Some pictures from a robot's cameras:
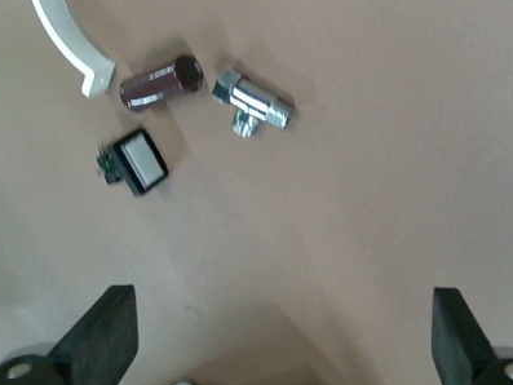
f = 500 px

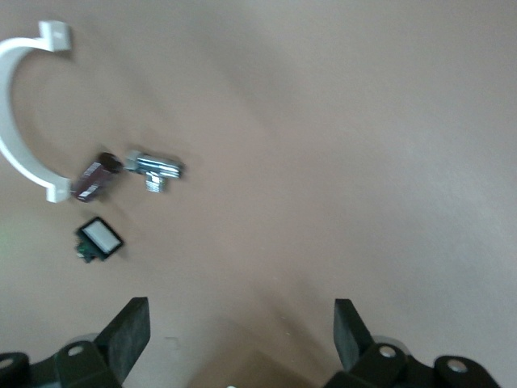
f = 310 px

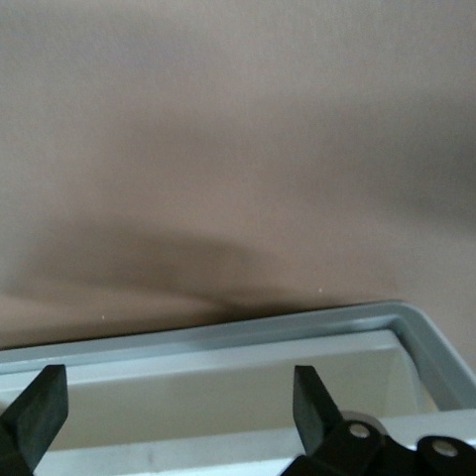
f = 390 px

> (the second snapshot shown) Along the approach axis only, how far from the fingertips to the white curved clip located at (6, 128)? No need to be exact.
about 8 in
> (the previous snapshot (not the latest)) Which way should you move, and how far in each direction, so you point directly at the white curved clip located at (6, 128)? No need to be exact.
11 in left, 5 in up
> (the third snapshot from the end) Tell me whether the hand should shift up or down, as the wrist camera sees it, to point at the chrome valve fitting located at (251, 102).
up
